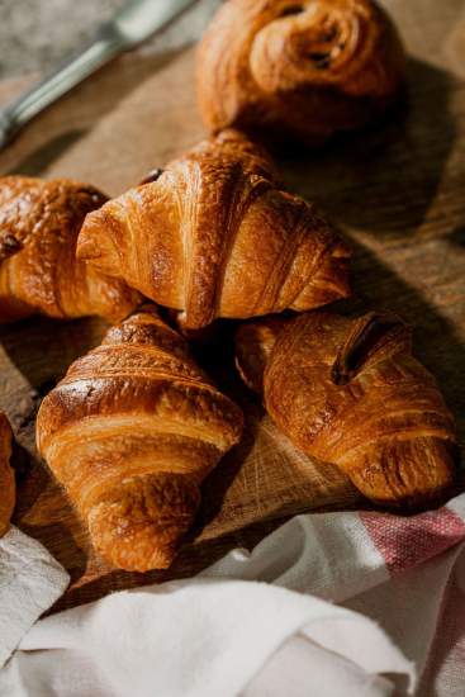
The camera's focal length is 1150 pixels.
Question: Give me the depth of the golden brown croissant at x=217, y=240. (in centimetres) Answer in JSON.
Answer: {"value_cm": 51.8}

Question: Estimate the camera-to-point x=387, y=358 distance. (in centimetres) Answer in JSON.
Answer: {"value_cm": 51.9}

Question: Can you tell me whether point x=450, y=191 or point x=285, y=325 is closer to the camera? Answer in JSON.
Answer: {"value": "point x=285, y=325"}

